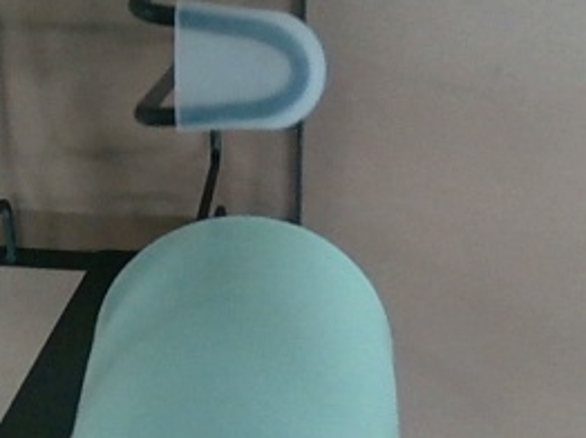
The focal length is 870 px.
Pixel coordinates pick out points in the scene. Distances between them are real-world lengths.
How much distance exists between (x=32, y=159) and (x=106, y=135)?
0.095ft

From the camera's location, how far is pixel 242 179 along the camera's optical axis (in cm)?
31.0

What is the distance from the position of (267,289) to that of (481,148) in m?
0.153

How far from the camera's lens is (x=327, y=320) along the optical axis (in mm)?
168

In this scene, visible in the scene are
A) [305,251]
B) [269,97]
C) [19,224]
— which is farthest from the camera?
[19,224]

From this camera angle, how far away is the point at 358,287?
0.187m

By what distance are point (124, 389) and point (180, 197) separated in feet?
0.541

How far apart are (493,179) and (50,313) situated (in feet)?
0.576

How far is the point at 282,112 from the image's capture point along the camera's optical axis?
0.144 m

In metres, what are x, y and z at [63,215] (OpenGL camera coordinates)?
(-0.084, 0.001, -0.319)

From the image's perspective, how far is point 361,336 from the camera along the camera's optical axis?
17.2 cm

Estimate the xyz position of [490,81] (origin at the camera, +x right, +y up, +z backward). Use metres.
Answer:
(0.066, 0.045, -0.292)

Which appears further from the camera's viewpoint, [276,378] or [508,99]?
[508,99]

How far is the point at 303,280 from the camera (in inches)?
6.93

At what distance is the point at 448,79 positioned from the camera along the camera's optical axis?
292 mm

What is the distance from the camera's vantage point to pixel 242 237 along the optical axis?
0.609 feet

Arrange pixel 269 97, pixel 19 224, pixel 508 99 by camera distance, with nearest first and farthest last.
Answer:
pixel 269 97, pixel 508 99, pixel 19 224

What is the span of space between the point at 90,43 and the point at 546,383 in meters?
0.214

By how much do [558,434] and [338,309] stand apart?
0.214m

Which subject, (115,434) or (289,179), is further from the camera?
(289,179)

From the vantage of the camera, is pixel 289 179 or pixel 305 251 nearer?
pixel 305 251

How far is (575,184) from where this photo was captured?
1.001ft

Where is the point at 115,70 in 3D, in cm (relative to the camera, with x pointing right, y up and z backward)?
(-6.0, 5.0, -29.6)
